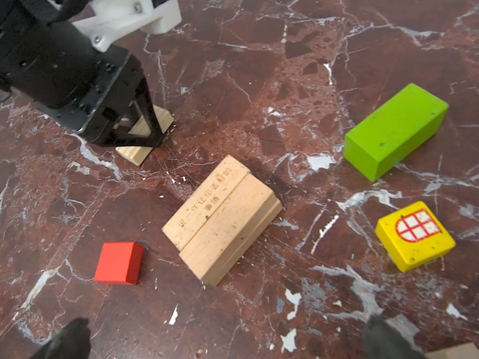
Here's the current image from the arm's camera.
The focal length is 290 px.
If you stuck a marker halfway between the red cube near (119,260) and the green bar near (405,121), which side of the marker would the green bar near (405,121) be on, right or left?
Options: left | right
right
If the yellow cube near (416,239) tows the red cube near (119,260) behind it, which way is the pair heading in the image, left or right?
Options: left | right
right
